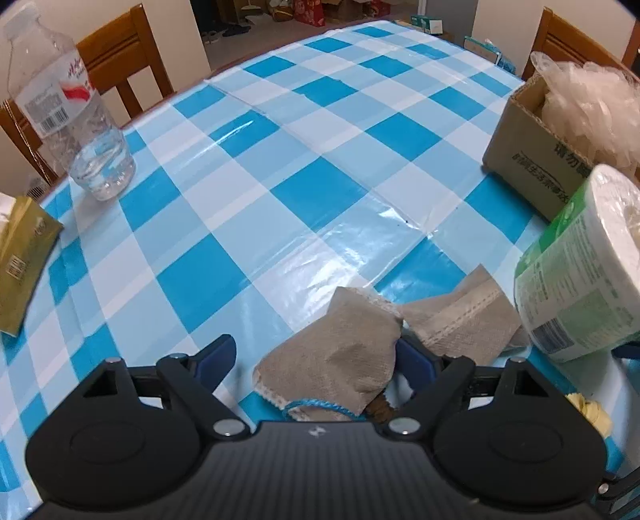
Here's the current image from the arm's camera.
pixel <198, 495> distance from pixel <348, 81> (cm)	37.2
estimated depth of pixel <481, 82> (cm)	30.6
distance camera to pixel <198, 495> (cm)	3.7
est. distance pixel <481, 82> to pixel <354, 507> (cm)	45.5
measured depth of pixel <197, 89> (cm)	31.6
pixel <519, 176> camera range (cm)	19.8
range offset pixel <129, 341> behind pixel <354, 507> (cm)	14.1
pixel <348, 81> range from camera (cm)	30.0
